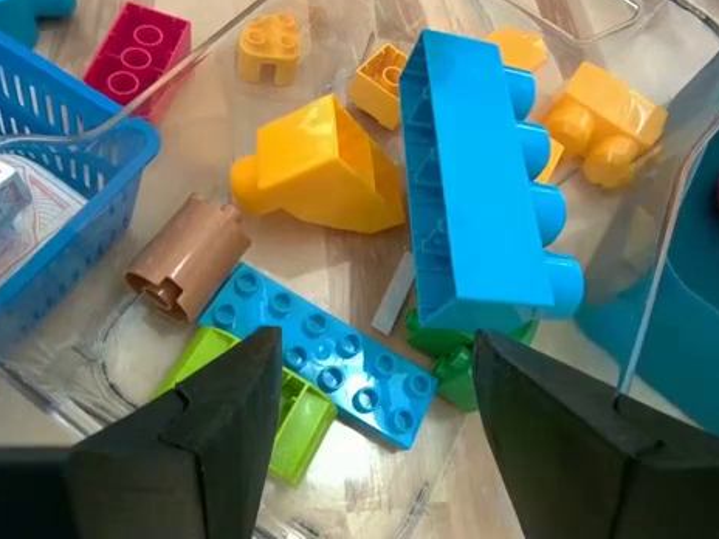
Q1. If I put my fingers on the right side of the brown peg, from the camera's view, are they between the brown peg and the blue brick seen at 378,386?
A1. yes

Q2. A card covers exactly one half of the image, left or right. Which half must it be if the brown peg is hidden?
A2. left

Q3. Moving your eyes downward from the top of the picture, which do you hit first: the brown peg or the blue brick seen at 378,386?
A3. the brown peg

